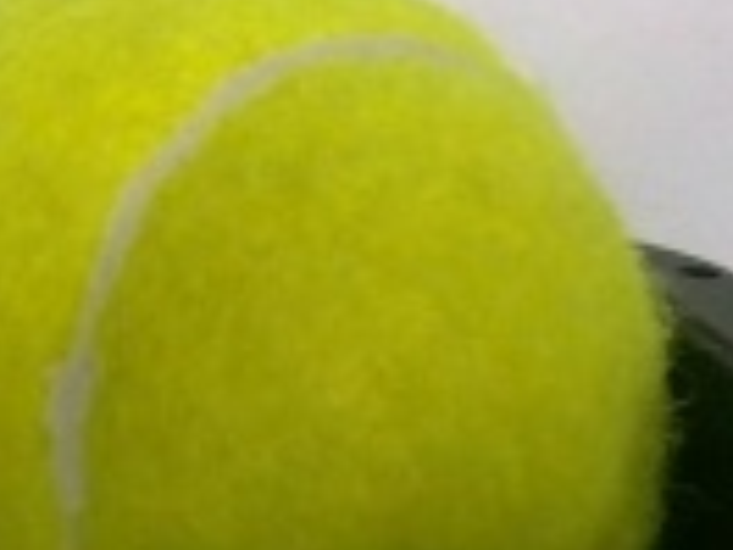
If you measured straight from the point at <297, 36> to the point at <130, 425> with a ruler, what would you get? 2.6 cm
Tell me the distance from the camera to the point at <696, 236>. 23.9 cm
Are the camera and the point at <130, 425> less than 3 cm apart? nope
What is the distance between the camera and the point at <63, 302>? 6.9 cm
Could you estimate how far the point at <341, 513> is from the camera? 7.2 cm
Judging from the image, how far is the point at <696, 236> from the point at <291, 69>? 17.5 cm
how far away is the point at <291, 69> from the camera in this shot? 7.6 cm
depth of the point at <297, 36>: 7.8 cm
